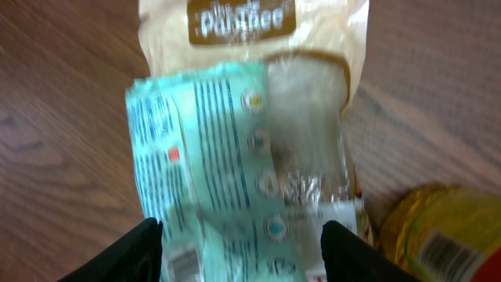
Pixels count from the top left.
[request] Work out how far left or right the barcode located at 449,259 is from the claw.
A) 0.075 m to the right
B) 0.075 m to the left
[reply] A
